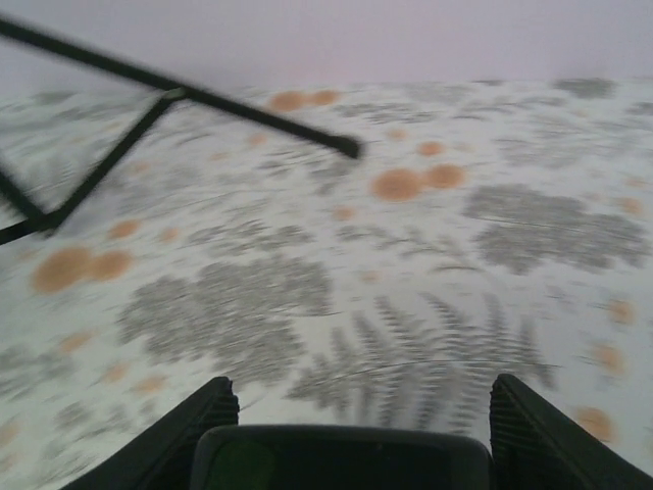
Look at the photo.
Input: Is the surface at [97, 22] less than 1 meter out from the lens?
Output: yes
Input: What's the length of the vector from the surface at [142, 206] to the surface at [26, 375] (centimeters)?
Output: roughly 15.8 centimeters
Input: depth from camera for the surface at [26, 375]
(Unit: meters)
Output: Approximately 0.306 meters.
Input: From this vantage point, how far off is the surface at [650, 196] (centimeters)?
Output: Approximately 31.3 centimeters.
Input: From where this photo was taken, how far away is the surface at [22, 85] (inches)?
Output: 22.4 inches, roughly.
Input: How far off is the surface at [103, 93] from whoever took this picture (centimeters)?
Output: It's about 54.9 centimeters away.
